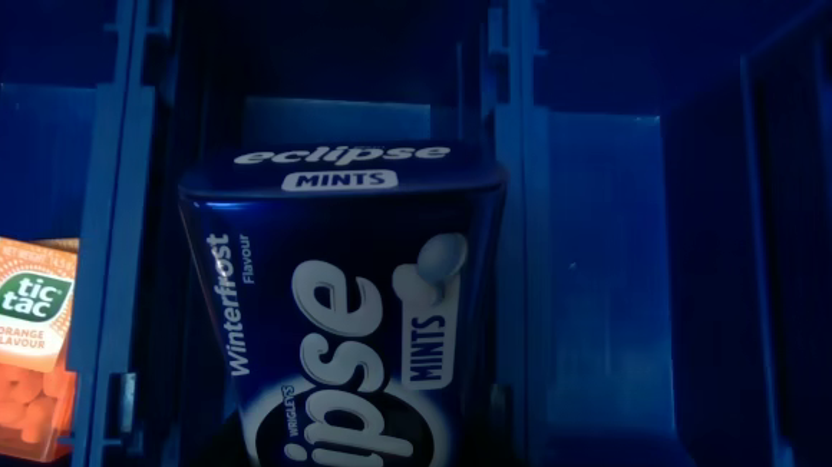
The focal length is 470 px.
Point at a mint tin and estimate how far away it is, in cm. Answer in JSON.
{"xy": [343, 330], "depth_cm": 6.1}
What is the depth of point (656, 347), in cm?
19.1
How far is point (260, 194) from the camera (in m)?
0.055
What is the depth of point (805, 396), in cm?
13.8
